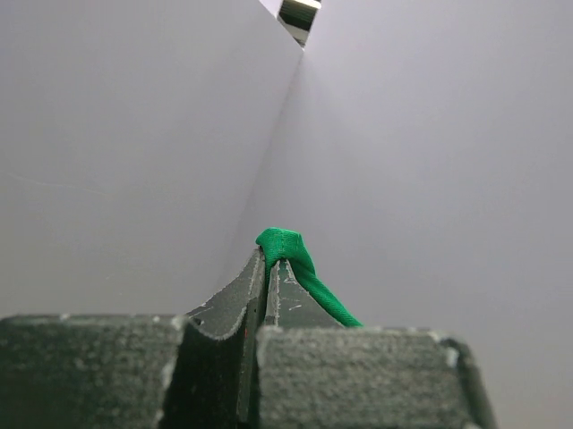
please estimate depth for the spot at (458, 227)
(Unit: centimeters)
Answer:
49.1
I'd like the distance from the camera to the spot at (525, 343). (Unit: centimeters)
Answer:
41.8
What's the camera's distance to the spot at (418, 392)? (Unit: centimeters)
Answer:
3.0
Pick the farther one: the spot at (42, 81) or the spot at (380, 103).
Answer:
spot at (380, 103)
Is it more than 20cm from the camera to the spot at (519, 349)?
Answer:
Yes
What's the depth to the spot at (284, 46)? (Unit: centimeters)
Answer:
79.2
